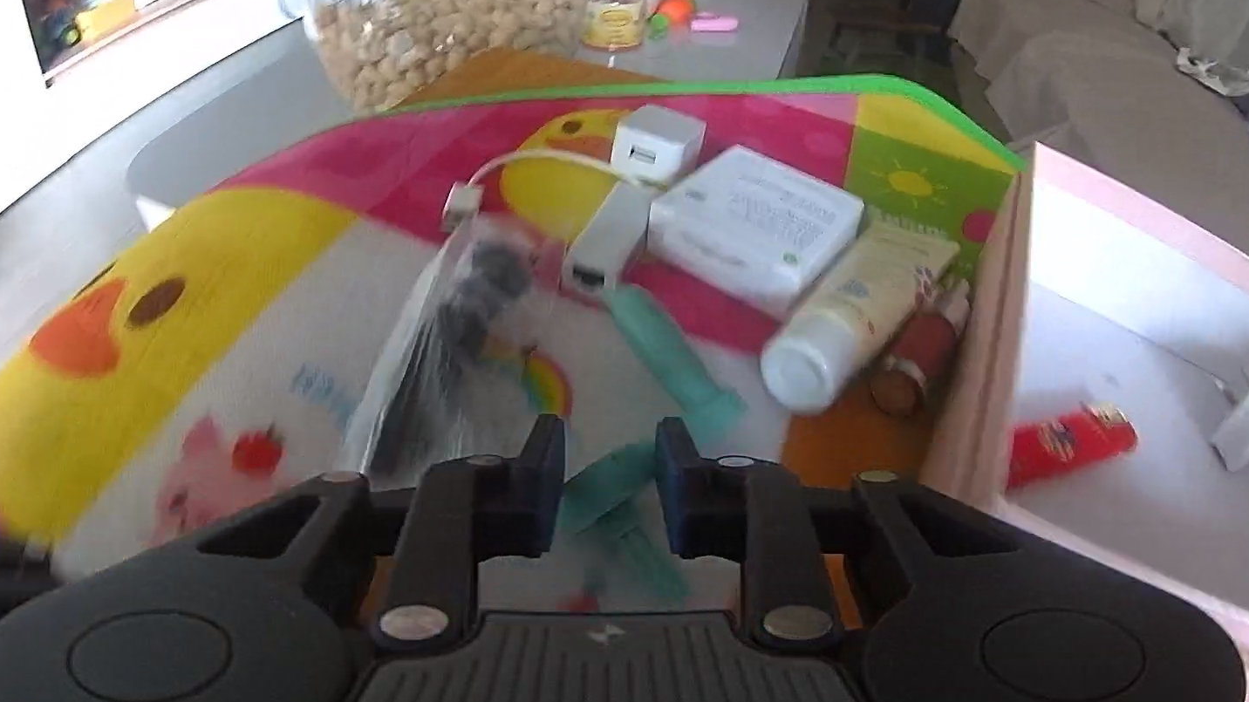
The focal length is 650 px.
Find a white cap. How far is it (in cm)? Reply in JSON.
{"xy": [813, 360], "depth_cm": 19.6}
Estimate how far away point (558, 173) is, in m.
0.31
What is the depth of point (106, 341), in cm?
20.9
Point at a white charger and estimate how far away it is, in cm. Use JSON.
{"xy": [658, 144], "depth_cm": 28.9}
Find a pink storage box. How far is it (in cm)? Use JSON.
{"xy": [1103, 297], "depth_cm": 23.8}
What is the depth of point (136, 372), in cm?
19.9
